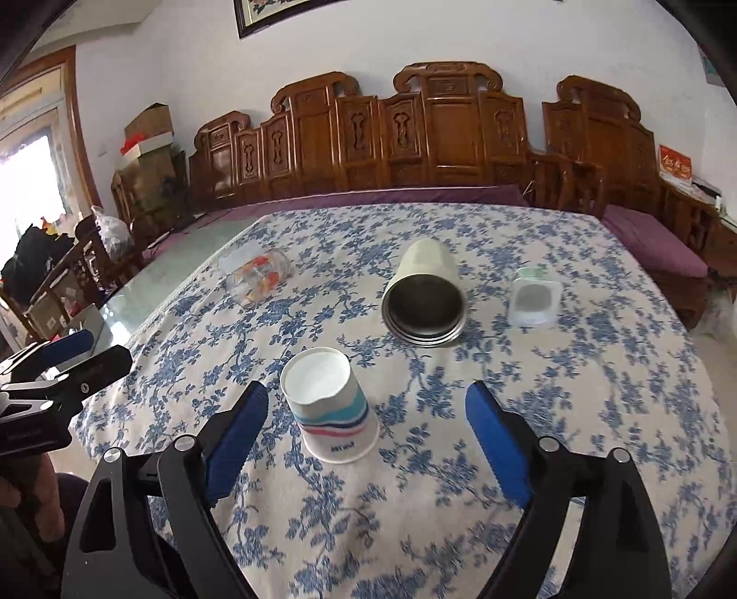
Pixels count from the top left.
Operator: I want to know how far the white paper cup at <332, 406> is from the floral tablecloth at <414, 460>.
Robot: I get 9.3 cm.
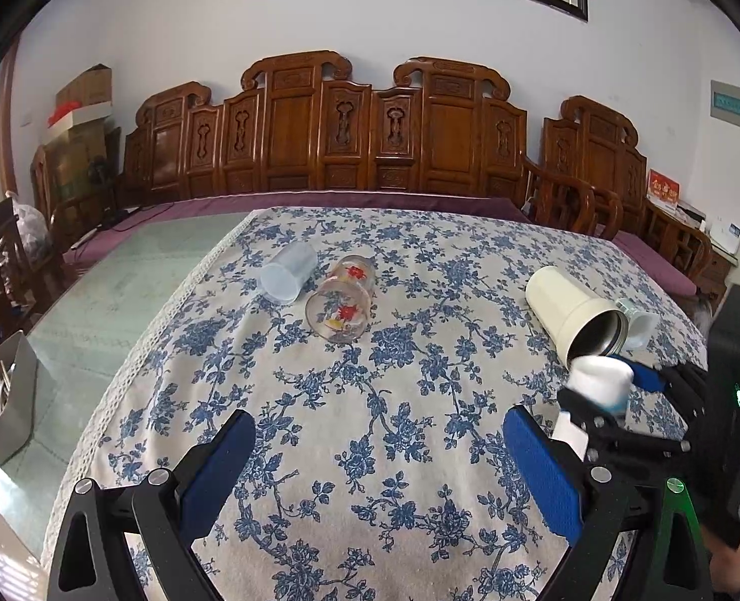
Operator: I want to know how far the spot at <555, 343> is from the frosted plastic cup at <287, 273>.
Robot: I get 32.5 cm.
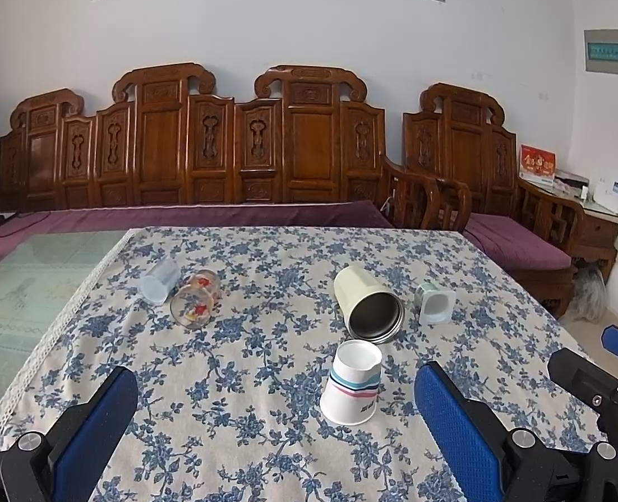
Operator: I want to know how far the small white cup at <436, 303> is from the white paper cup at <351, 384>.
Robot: I get 28.2 cm.
